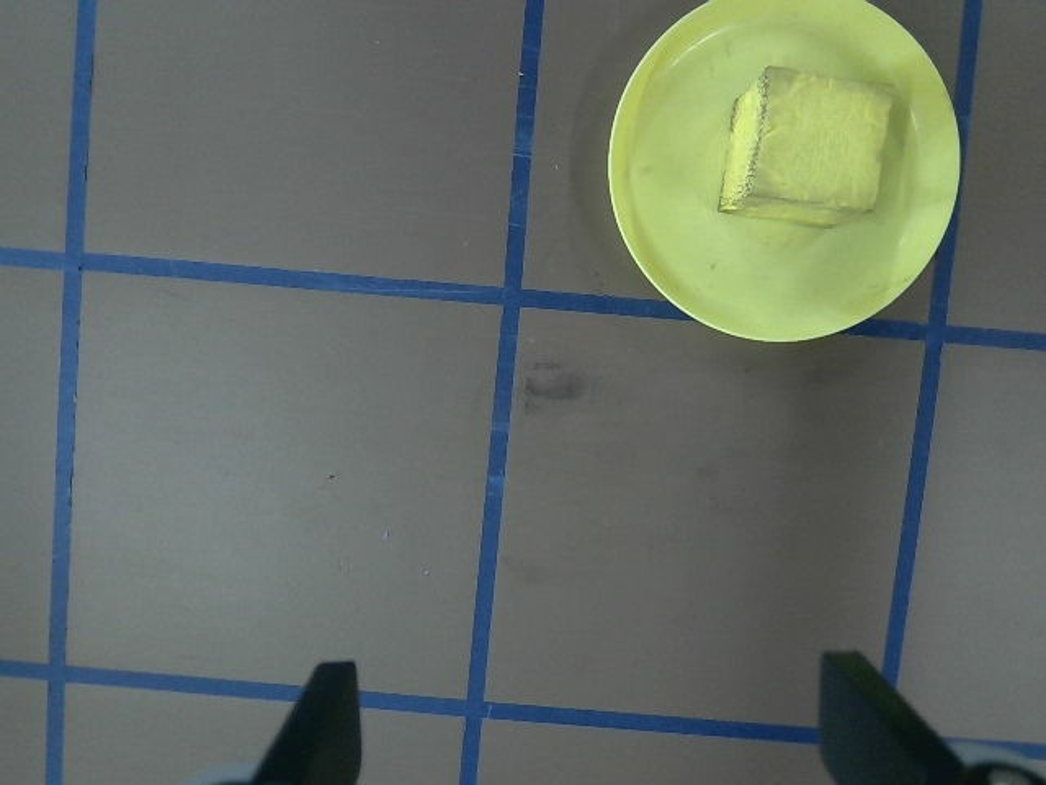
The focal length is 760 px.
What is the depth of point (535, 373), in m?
0.423
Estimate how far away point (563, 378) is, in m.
0.423
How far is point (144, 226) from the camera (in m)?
0.416
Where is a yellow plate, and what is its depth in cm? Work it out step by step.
Pixel: (760, 278)
Edge pixels: (608, 170), (958, 170)
Span in pixels = 958 - 608 = 350 px
Real span ≈ 18.5 cm
Depth = focal length × real span / span in pixels = 760 × 18.5 / 350 = 40.2 cm
